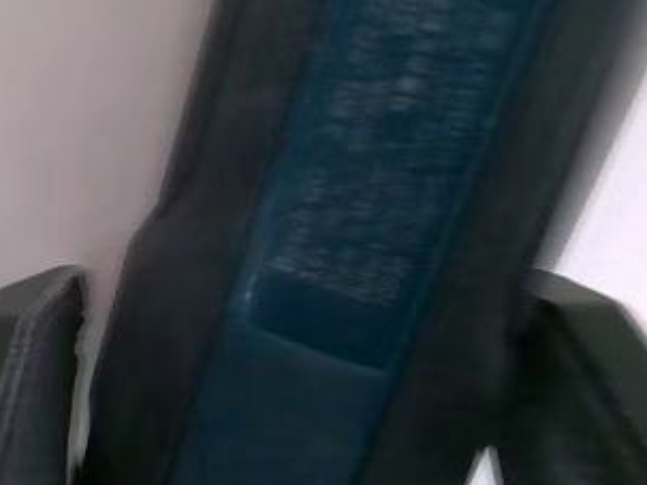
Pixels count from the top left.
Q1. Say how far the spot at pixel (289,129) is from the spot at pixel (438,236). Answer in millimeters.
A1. 15 millimeters.

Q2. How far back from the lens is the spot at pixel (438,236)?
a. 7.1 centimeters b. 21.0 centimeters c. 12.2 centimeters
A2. a. 7.1 centimeters

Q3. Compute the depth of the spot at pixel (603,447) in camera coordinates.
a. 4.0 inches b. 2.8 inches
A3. b. 2.8 inches

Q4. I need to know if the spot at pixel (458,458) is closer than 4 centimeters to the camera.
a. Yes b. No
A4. b. No

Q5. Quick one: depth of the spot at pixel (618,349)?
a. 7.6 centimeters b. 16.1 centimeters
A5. a. 7.6 centimeters

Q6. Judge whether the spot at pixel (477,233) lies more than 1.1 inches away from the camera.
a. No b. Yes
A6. b. Yes

